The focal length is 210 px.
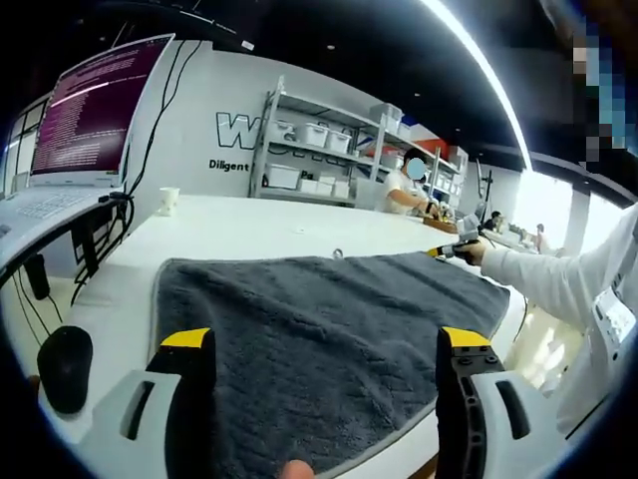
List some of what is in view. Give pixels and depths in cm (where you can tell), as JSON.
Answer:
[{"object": "black mouse", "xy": [62, 367]}, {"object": "dark grey towel", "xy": [329, 319], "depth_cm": 24.0}, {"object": "white table", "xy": [239, 225], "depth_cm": 57.6}, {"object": "monitor", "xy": [85, 115]}, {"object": "small cup", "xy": [169, 203], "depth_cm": 51.3}]

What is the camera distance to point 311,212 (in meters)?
0.998

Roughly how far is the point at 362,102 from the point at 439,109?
150.2 cm

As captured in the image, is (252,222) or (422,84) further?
(422,84)

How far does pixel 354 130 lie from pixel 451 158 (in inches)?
127.51

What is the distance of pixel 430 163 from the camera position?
3691mm

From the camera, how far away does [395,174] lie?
1714 mm

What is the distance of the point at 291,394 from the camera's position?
5.29 inches

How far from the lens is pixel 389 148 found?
137.51 inches

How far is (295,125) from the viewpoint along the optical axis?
2604 millimetres

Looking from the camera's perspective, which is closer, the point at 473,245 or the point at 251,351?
the point at 251,351

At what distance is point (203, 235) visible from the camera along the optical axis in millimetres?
447

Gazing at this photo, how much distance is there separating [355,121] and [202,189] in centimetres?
222.4

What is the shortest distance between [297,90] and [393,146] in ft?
6.454

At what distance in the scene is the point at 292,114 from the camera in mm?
2509

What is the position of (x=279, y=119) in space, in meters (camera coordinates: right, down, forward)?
(-0.586, -1.614, 2.459)

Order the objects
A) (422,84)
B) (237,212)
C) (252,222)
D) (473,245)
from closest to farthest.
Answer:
1. (473,245)
2. (252,222)
3. (237,212)
4. (422,84)

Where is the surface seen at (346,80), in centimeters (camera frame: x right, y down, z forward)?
(36.5, -253.7, 264.8)
